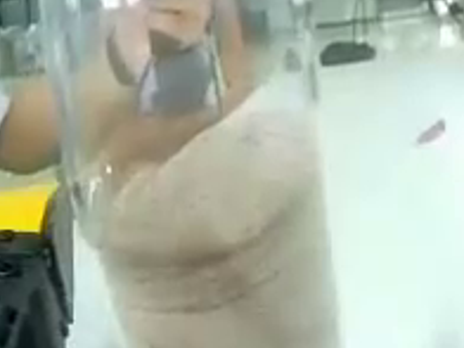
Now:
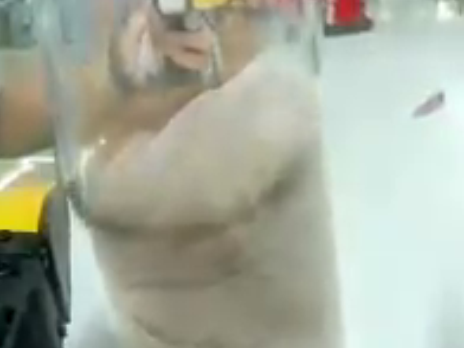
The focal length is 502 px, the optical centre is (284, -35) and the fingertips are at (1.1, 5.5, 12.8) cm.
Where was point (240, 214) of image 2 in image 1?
[243, 241]
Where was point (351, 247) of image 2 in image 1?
[356, 273]
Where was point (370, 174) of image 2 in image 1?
[371, 201]
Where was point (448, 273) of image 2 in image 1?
[447, 299]
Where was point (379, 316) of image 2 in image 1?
[381, 339]
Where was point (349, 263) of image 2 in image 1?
[348, 289]
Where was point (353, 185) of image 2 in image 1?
[354, 213]
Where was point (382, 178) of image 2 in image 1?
[385, 205]
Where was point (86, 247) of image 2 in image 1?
[94, 268]
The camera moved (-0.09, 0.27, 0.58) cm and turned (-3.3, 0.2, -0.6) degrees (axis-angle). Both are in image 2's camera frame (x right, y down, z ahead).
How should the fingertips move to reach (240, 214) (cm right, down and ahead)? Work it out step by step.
In image 1: (243, 241)
Lens distortion: too large to triangulate
Depth ~ 10.1 cm
Right of the camera ~ -1.0 cm
Down from the camera ~ 5.5 cm
From the fingertips = (right, down, depth) - fingertips = (-1.0, 5.5, 10.1) - (1.1, 5.5, 12.8) = (-2.1, 0.0, -2.7) cm
Between the fingers? maybe
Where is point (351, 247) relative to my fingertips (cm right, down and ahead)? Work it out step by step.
In image 1: (356, 273)
Lens distortion: too large to triangulate
Depth ~ 19.5 cm
Right of the camera ~ 3.0 cm
Down from the camera ~ 12.5 cm
From the fingertips = (right, down, depth) - fingertips = (3.0, 12.5, 19.5) - (1.1, 5.5, 12.8) = (1.9, 7.0, 6.7) cm
Between the fingers? no
